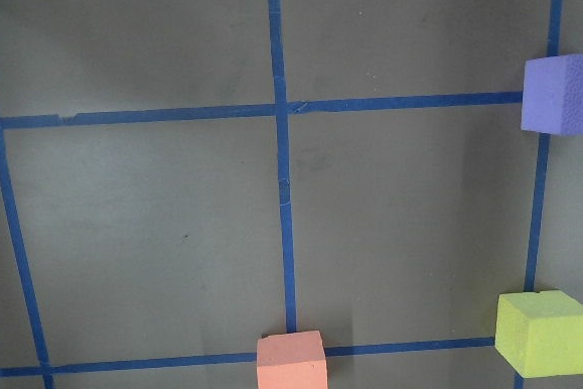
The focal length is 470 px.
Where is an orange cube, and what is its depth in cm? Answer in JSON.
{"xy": [292, 377], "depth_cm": 40.7}
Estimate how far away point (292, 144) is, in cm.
41.4
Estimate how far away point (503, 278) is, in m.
0.458
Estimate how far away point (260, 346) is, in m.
0.441
